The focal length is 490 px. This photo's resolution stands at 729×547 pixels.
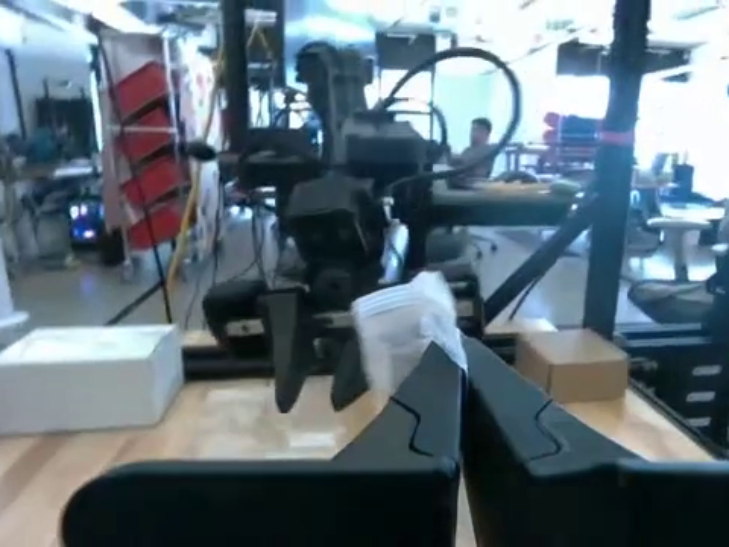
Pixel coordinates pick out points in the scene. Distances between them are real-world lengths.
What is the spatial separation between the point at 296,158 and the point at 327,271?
664 mm

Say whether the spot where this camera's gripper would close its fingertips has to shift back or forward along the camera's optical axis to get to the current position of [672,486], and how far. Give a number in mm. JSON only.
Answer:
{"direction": "back", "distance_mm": 75}

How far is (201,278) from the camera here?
3.47 m

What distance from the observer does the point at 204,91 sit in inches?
144.60

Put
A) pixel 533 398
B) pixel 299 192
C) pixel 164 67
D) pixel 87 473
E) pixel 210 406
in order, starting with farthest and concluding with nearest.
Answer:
pixel 164 67, pixel 210 406, pixel 87 473, pixel 299 192, pixel 533 398

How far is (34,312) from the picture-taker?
3006 millimetres

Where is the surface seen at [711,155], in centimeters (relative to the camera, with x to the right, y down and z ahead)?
(307.4, -104.7, 406.2)

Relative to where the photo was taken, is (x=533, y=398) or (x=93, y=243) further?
(x=93, y=243)

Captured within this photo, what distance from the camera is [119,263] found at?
380.0 centimetres

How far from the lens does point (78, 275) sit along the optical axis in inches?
149.15

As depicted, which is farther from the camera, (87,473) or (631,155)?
(631,155)

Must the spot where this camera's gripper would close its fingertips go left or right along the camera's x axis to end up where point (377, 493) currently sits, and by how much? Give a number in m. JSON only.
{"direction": "left", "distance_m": 0.020}

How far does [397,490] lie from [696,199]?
491.5 cm

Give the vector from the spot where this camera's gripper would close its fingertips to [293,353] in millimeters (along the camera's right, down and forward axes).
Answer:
(-60, 25, 175)

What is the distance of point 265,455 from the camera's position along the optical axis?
0.49 m

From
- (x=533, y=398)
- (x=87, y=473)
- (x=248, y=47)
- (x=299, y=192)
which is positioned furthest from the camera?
(x=248, y=47)

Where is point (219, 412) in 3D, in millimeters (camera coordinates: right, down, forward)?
(-160, 155, 565)

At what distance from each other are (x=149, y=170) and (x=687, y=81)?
4466mm

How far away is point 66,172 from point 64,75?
951 mm

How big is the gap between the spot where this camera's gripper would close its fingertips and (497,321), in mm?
728

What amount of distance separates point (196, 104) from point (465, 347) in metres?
3.90

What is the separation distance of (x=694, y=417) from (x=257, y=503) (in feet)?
2.79

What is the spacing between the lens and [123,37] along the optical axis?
3.38 meters

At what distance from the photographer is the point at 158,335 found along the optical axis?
1.896 ft

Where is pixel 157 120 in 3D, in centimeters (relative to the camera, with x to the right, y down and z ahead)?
(-136.2, -101.1, 339.9)

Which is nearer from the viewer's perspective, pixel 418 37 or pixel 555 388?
pixel 555 388

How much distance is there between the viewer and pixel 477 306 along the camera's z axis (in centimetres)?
31.0
